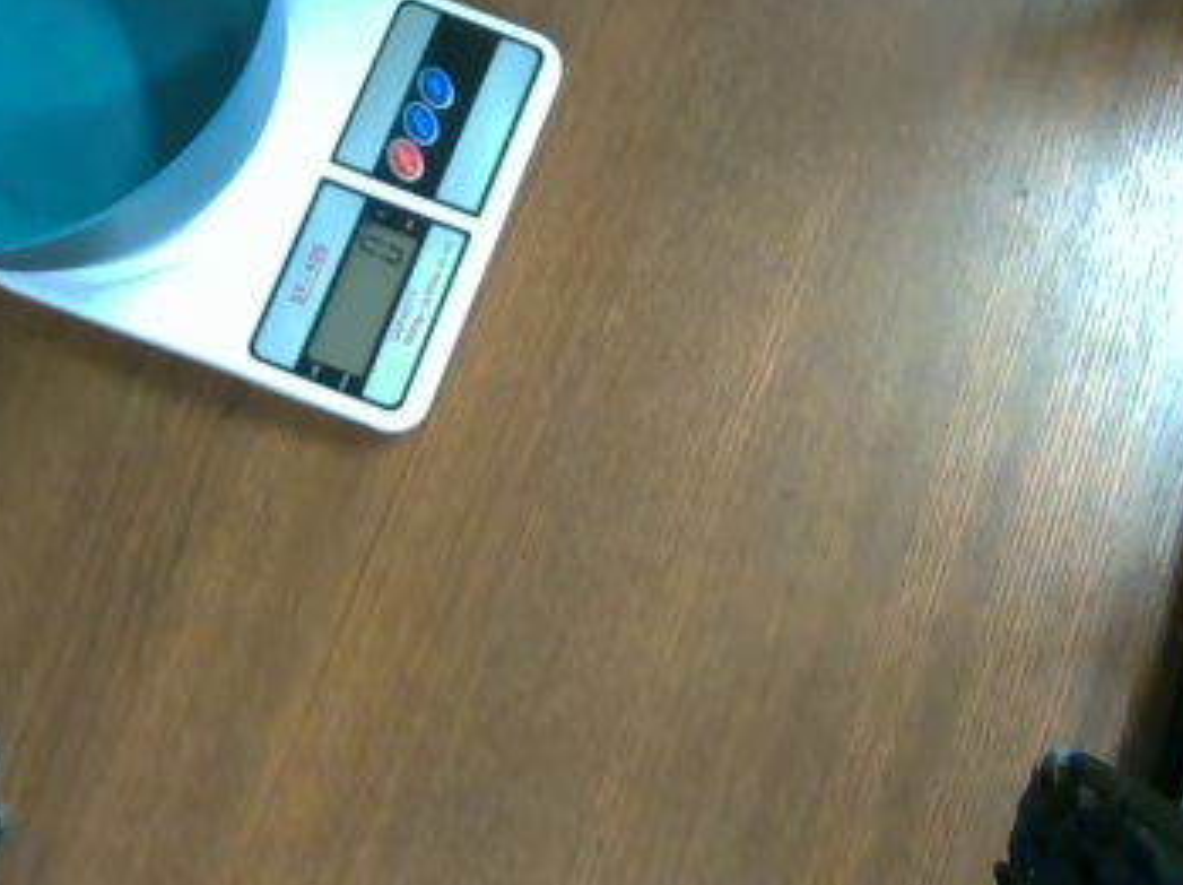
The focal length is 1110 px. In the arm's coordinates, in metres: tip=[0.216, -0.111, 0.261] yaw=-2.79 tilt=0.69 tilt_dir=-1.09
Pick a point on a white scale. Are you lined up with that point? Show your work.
White scale: at (310, 289)
Spot straight below the gripper: (600, 703)
Error right in the picture ~ -0.098 m
Error up in the picture ~ 0.135 m
Picture right, in the arm's axes = (cos(yaw), sin(yaw)) = (cos(-2.79), sin(-2.79)) = (-0.939, -0.344)
Picture up, in the arm's axes = (-sin(yaw), cos(yaw)) = (0.344, -0.939)
Move = error right * picture right + error up * picture up = -0.098 * (-0.939, -0.344) + 0.135 * (0.344, -0.939) = (0.138, -0.093) m
Target = tip + move = (0.216, -0.111) + (0.138, -0.093) = (0.354, -0.204) m
Distance to move = sqrt(0.138**2 + (-0.093)**2) = 0.166 m
Lined up (within 0.02 m)? 0.166 >= 0.02, so no
